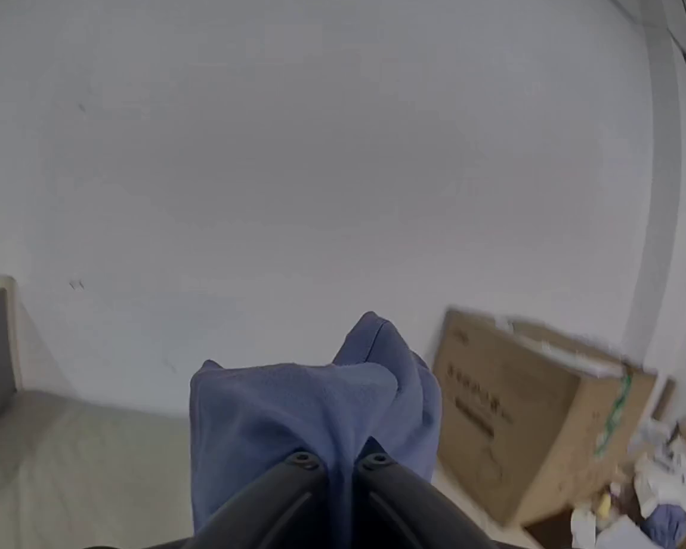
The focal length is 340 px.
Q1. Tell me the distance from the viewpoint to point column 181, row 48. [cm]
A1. 79.9 centimeters

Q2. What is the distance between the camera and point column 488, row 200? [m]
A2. 1.140 meters

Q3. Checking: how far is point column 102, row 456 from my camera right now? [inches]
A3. 25.6 inches

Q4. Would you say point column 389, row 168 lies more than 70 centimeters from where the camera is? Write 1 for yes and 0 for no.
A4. 1

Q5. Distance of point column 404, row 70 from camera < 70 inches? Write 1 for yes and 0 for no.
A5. 1

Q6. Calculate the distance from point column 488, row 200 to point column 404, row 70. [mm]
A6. 538 millimeters

